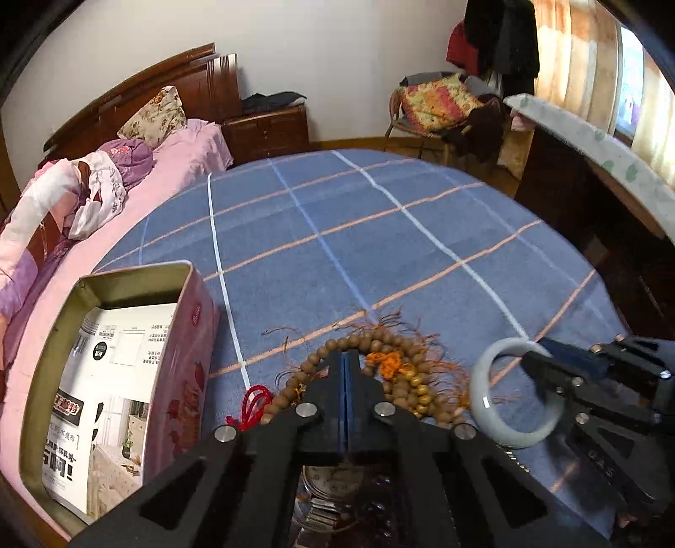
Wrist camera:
Q: Which has the lower depth value, point (419,80) or the open pink tin box at pixel (127,380)?
A: the open pink tin box at pixel (127,380)
Q: Which has the lower depth value, point (201,435) or point (252,139)?
A: point (201,435)
Q: Which has the lower depth value, the watch at pixel (329,485) or point (490,340)?
A: the watch at pixel (329,485)
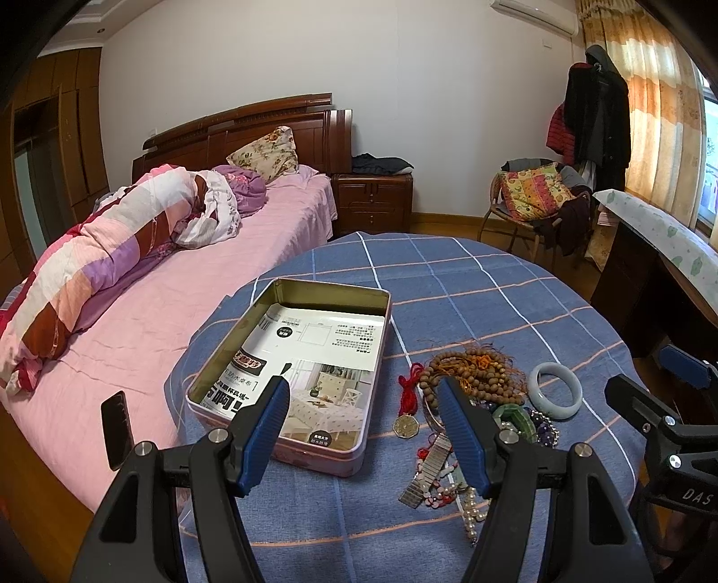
Q: Which has the lower depth value, point (332,73) or the open pink tin at pixel (287,453)?
A: the open pink tin at pixel (287,453)
Q: Which has the lower depth value, the red-corded medal at pixel (404,424) or the pink bed at pixel (148,314)?
A: the red-corded medal
Q: Which has the lower depth value, the nightstand at pixel (372,202) or point (317,267)?
A: point (317,267)
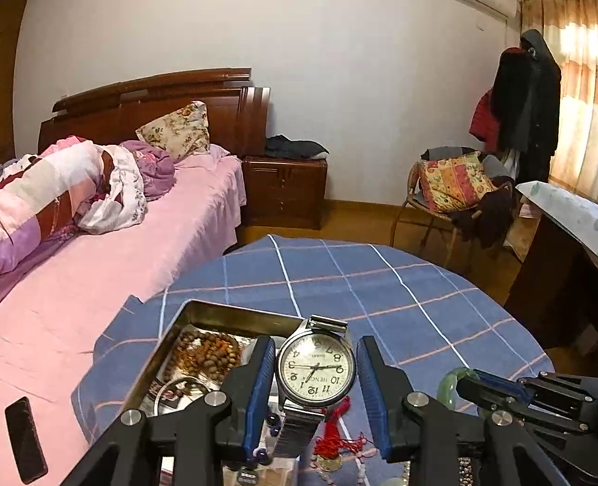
Q: Which has the lower depth value, the open pink tin box at pixel (199,317) or the red tassel charm at pixel (335,439)?
A: the red tassel charm
Q: Which has the lower depth value, the silver wristwatch at pixel (316,371) or point (440,185)?
A: the silver wristwatch at pixel (316,371)
Q: Which has the lower depth value, point (149,51) or point (472,105)?
A: point (149,51)
